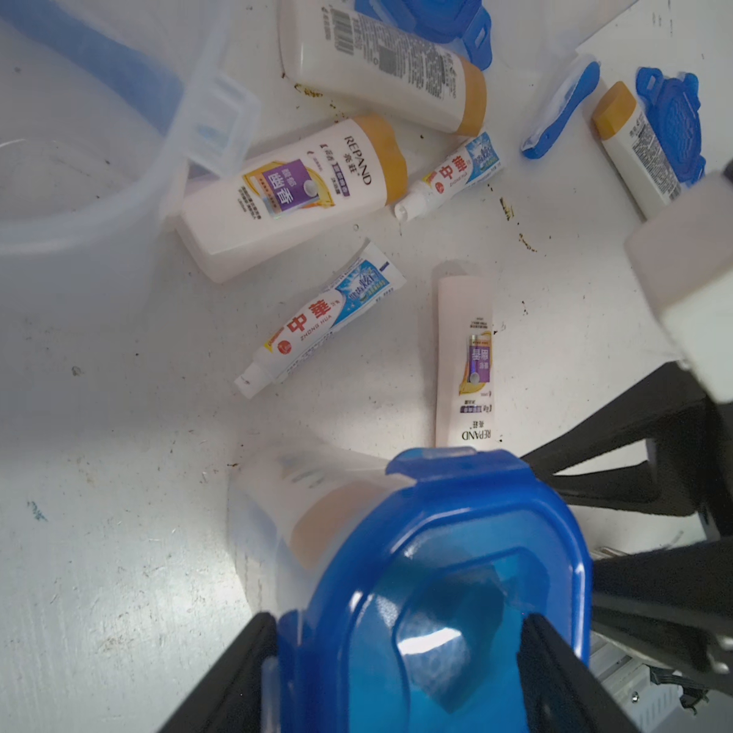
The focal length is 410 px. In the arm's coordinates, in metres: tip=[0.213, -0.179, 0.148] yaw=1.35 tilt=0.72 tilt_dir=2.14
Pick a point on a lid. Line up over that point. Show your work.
Lid: pixel (443, 572)
Spot straight below the gripper: (382, 625)
Error right in the picture ≈ 0.007 m
Error up in the picture ≈ 0.014 m
Picture right, in the arm's axes = (cos(yaw), sin(yaw)) = (cos(1.35), sin(1.35)) = (0.219, 0.976)
Picture up, in the arm's axes = (-sin(yaw), cos(yaw)) = (-0.976, 0.219)
Move = error right × picture right + error up × picture up = 0.007 × (0.219, 0.976) + 0.014 × (-0.976, 0.219) = (-0.012, 0.010) m
New position = tip + move = (0.213, -0.179) + (-0.012, 0.010) = (0.201, -0.169) m
Length of the move = √((-0.012)² + 0.010²) = 0.016 m
Lined up already (within 0.02 m)? 0.016 < 0.02, so yes
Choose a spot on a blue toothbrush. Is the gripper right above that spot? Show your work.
Blue toothbrush: pixel (557, 111)
Spot straight below the gripper: (382, 625)
Error right in the picture ≈ 0.215 m
Error up in the picture ≈ 0.246 m
Picture right, in the arm's axes = (cos(yaw), sin(yaw)) = (cos(1.35), sin(1.35)) = (0.219, 0.976)
Picture up, in the arm's axes = (-sin(yaw), cos(yaw)) = (-0.976, 0.219)
Move = error right × picture right + error up × picture up = 0.215 × (0.219, 0.976) + 0.246 × (-0.976, 0.219) = (-0.193, 0.264) m
New position = tip + move = (0.213, -0.179) + (-0.193, 0.264) = (0.020, 0.085) m
Length of the move = √((-0.193)² + 0.264²) = 0.327 m
Lined up (within 0.02 m)? 0.327 ≥ 0.02, so no
